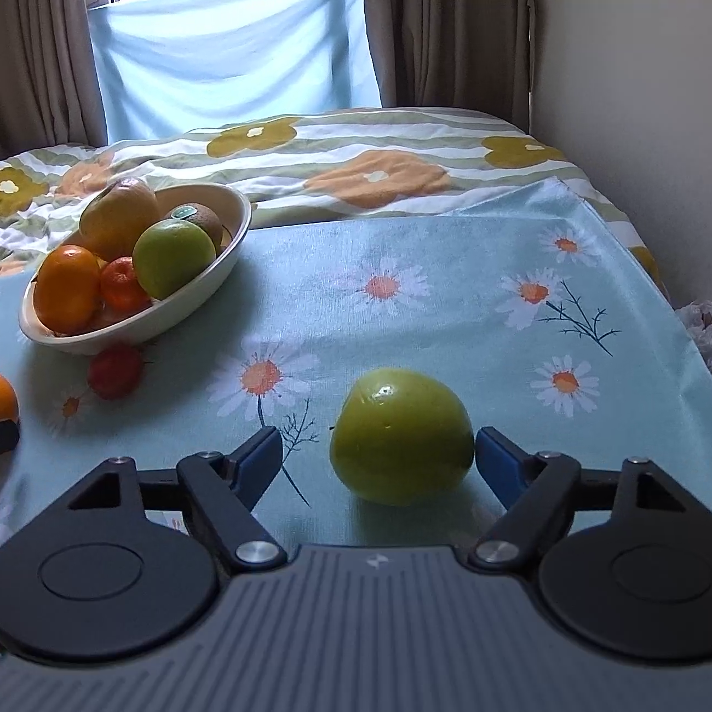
1. To avoid crossing, the arm entering from the image's right edge should take which object, the green apple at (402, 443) or the orange at (67, 280)?
the green apple
2. Of the orange at (67, 280) or the green apple, which one would someone be wrong to call the one on the left in this photo?
the green apple
3. Calling sorted(objects, key=lambda o: o.y) on pixel coordinates with y pointing down, which is last, the orange at (67, 280) or the green apple?
the green apple
4. Would the orange at (67, 280) take up more of the picture if it were relocated to the green apple's position?
yes
